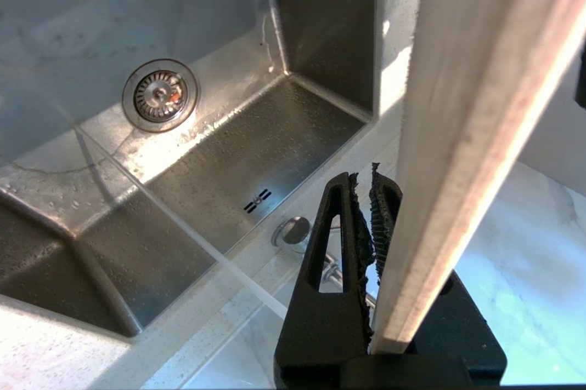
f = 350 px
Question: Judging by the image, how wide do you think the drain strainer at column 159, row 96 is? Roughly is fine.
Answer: 11cm

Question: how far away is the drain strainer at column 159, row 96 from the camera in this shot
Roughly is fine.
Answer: 53cm

